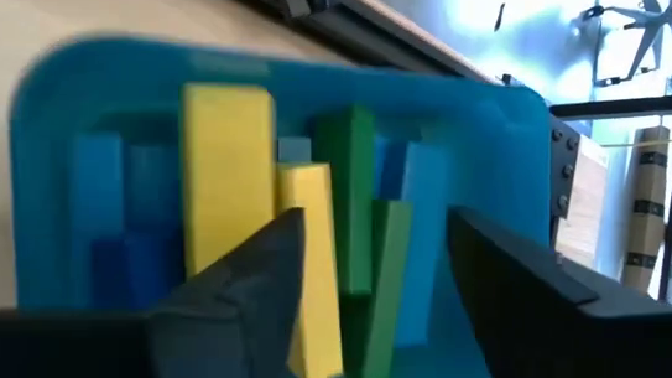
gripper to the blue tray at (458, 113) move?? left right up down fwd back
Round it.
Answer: 0.05m right, 0.01m up, 0.10m forward
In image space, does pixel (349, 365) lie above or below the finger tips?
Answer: Below
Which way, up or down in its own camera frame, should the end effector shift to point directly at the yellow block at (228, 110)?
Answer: Up
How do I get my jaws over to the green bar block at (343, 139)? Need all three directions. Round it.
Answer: 0.01m left, 0.01m up, 0.05m forward
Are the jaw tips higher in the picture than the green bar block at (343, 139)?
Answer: No
